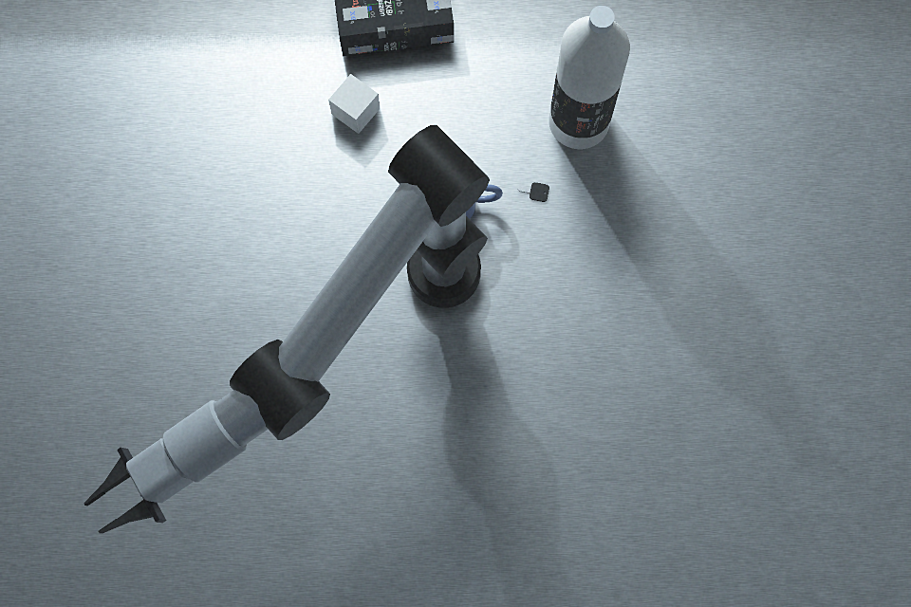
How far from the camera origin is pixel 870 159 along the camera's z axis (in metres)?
1.88

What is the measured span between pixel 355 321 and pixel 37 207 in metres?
0.64

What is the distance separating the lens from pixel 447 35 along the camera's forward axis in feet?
6.26

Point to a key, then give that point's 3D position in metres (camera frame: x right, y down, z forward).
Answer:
(536,192), at (0.115, -0.158, 1.865)

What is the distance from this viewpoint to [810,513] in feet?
5.72

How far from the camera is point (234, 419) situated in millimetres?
1462

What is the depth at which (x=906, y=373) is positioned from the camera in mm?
1795

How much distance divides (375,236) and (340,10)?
555 millimetres

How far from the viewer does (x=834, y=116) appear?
6.234 feet

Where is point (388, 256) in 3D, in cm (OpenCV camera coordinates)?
(-7.4, -5.2, 145.1)

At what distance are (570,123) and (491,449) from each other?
46.0cm

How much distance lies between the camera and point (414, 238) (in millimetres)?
1456

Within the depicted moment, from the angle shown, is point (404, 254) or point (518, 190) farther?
point (518, 190)

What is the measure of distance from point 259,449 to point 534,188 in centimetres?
53.0

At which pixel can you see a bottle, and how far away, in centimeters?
[588,79], 166.9 centimeters

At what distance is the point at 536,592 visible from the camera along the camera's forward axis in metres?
1.72

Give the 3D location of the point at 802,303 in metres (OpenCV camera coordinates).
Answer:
(0.481, -0.001, 1.823)

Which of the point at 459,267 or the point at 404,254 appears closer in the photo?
the point at 404,254
